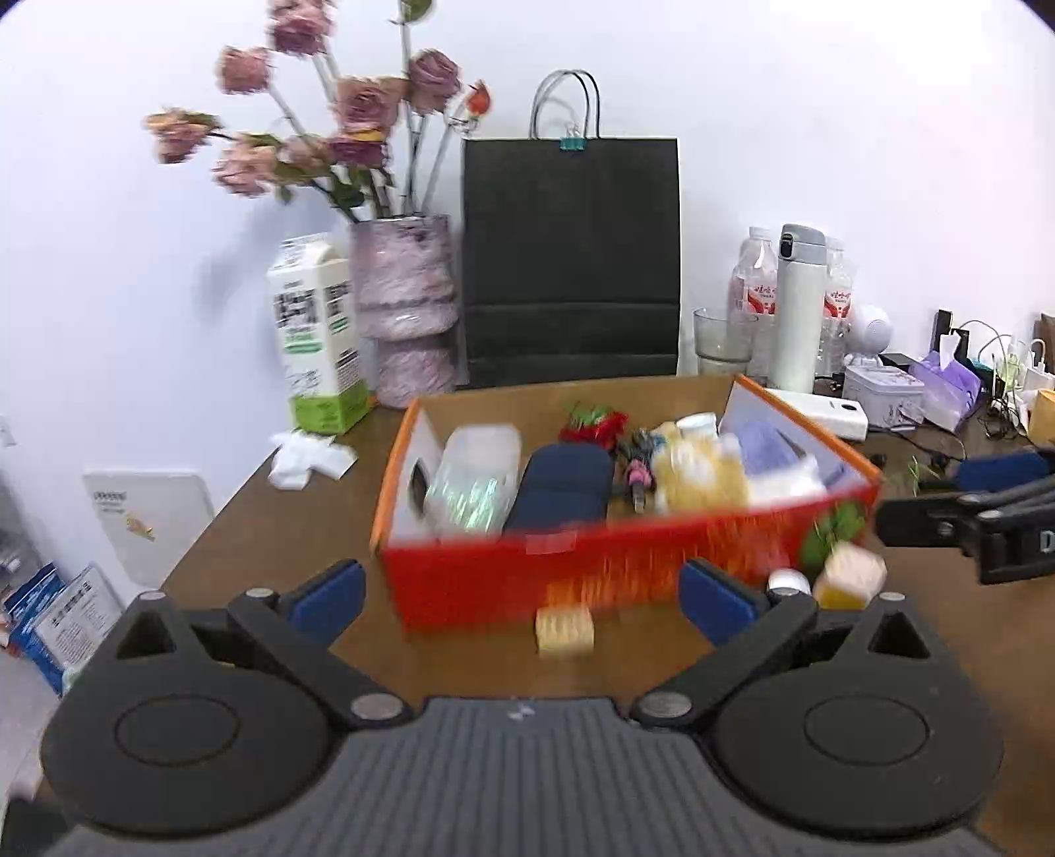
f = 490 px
1. Tell me which of the small yellow block and the brown table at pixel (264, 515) is more distant from the lens.
The brown table
2. Of the black paper bag and the red box, which lies nearer to the camera?
The red box
3. Quick one: depth of the white flask?
20.1 inches
4. How far does the milk carton lie from the point of view of this shot?
19.5 inches
